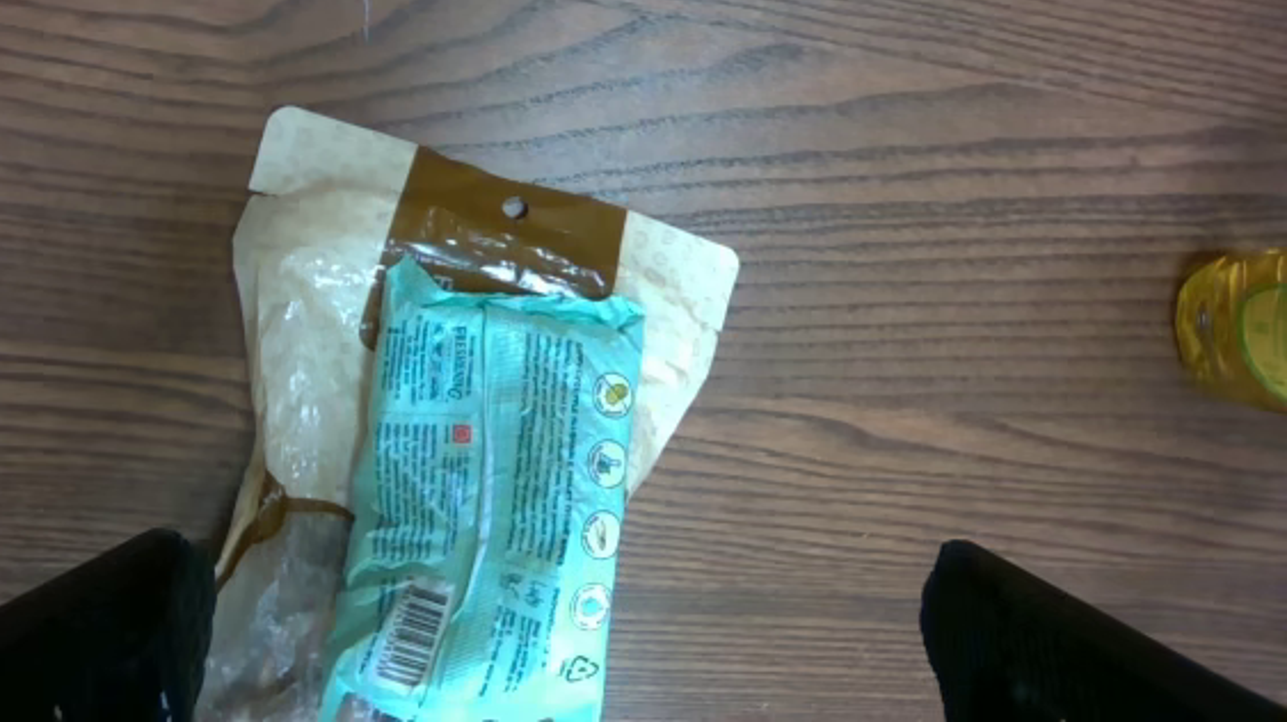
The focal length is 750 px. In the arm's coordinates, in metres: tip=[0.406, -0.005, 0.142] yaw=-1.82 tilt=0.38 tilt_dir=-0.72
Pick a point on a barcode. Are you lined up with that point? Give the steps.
Barcode: pixel (421, 631)
Where the gripper would land: (483, 390)
Gap right in the picture ≈ -0.018 m
Gap up in the picture ≈ -0.063 m
Picture right, in the arm's axes = (cos(yaw), sin(yaw)) = (cos(-1.82), sin(-1.82)) = (-0.247, -0.969)
Picture up, in the arm's axes = (-sin(yaw), cos(yaw)) = (0.969, -0.247)
Move = gap right × picture right + gap up × picture up = -0.018 × (-0.247, -0.969) + (-0.063) × (0.969, -0.247) = (-0.057, 0.033) m
Target = tip + move = (0.406, -0.005) + (-0.057, 0.033) = (0.349, 0.028) m
Length of the move = √((-0.057)² + 0.033²) = 0.066 m
Lined up (within 0.02 m)? 0.066 ≥ 0.02, so no
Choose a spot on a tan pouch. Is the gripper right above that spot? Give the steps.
Tan pouch: pixel (316, 334)
Where the gripper would land: (483, 390)
Gap right in the picture ≈ -0.045 m
Gap up in the picture ≈ 0.012 m
Picture right, in the arm's axes = (cos(yaw), sin(yaw)) = (cos(-1.82), sin(-1.82)) = (-0.247, -0.969)
Picture up, in the arm's axes = (-sin(yaw), cos(yaw)) = (0.969, -0.247)
Move = gap right × picture right + gap up × picture up = -0.045 × (-0.247, -0.969) + 0.012 × (0.969, -0.247) = (0.023, 0.041) m
Target = tip + move = (0.406, -0.005) + (0.023, 0.041) = (0.429, 0.036) m
Length of the move = √(0.023² + 0.041²) = 0.047 m
Lined up (within 0.02 m)? 0.047 ≥ 0.02, so no
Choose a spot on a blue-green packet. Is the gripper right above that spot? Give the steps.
Blue-green packet: pixel (490, 474)
Where the gripper would land: (483, 390)
Gap right in the picture ≈ 0.001 m
Gap up in the picture ≈ -0.024 m
Picture right, in the arm's axes = (cos(yaw), sin(yaw)) = (cos(-1.82), sin(-1.82)) = (-0.247, -0.969)
Picture up, in the arm's axes = (-sin(yaw), cos(yaw)) = (0.969, -0.247)
Move = gap right × picture right + gap up × picture up = 0.001 × (-0.247, -0.969) + (-0.024) × (0.969, -0.247) = (-0.024, 0.005) m
Target = tip + move = (0.406, -0.005) + (-0.024, 0.005) = (0.382, 0.000) m
Length of the move = √((-0.024)² + 0.005²) = 0.025 m
Lined up (within 0.02 m)? 0.025 ≥ 0.02, so no
